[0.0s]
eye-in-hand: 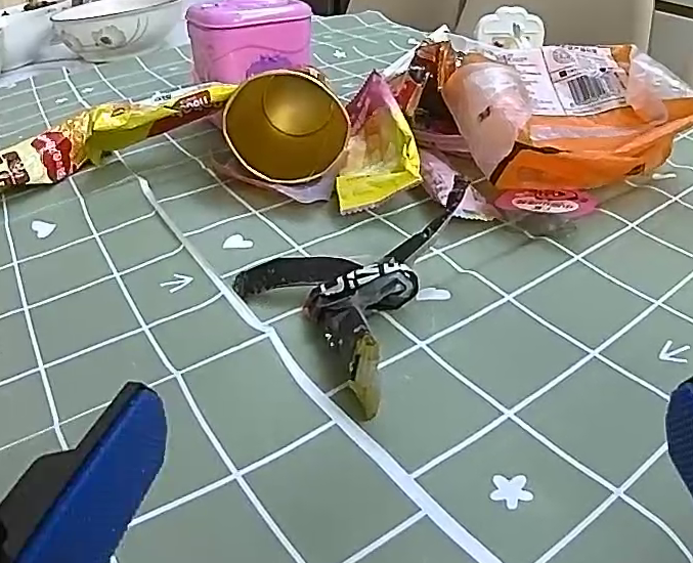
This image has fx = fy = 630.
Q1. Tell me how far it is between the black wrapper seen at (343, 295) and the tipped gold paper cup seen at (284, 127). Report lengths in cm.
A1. Around 15.6 centimetres, point to point.

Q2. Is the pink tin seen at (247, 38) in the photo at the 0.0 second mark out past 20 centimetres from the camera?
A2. Yes.

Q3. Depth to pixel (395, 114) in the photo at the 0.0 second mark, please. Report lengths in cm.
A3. Close to 35.8 centimetres.

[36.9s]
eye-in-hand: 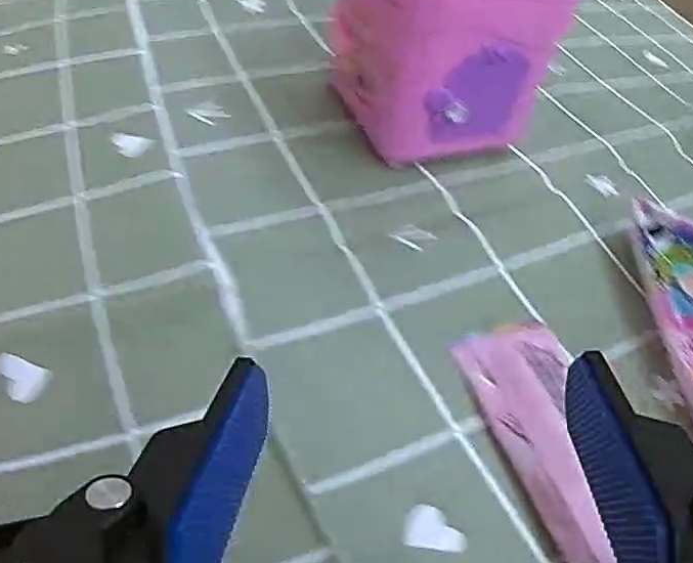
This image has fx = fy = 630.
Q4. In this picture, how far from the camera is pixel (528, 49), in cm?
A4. Depth: 21.7 centimetres.

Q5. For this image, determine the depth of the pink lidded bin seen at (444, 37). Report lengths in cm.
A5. The depth is 20.2 centimetres.

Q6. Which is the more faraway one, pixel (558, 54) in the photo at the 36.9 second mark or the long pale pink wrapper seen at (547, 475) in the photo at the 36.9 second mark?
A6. That would be pixel (558, 54) in the photo at the 36.9 second mark.

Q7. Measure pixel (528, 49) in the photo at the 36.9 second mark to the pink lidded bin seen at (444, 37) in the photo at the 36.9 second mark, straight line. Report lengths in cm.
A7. Roughly 3.8 centimetres.

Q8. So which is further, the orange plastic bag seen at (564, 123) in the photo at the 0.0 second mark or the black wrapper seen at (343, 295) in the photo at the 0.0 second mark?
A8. The orange plastic bag.

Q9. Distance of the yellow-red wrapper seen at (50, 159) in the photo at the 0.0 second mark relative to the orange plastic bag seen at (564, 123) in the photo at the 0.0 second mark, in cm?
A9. My estimate is 33.1 centimetres.

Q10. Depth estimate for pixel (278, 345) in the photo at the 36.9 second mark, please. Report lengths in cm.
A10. Maybe 18.9 centimetres.

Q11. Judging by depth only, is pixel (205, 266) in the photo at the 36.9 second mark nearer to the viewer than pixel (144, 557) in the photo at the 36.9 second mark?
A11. No.

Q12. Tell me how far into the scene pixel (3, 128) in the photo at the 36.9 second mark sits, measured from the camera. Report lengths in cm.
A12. Approximately 23.4 centimetres.

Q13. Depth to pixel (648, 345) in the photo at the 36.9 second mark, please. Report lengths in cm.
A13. 20.8 centimetres or so.

